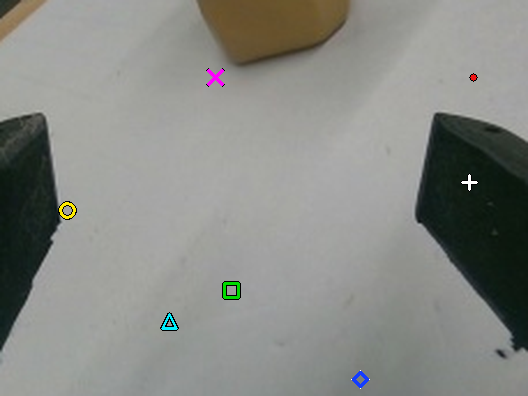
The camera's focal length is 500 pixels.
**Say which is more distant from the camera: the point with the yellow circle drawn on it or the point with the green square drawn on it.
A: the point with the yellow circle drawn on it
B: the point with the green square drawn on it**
A

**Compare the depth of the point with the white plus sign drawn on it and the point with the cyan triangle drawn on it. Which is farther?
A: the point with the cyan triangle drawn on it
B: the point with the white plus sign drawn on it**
A

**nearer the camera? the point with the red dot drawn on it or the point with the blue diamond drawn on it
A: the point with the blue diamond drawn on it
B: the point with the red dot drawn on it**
A

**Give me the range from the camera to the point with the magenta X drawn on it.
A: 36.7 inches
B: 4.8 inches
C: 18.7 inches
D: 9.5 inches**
D

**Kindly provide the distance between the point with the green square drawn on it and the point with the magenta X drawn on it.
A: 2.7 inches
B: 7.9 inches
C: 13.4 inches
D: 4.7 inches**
D

